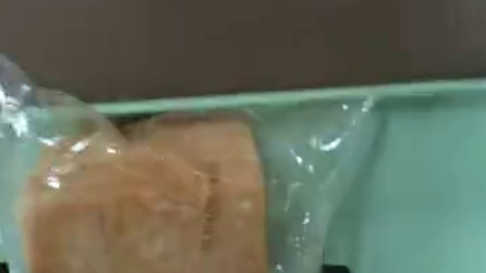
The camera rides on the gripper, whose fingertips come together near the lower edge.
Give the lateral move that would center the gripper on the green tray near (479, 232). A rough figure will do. right: 12 centimeters
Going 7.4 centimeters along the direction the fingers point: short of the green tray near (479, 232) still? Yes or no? no
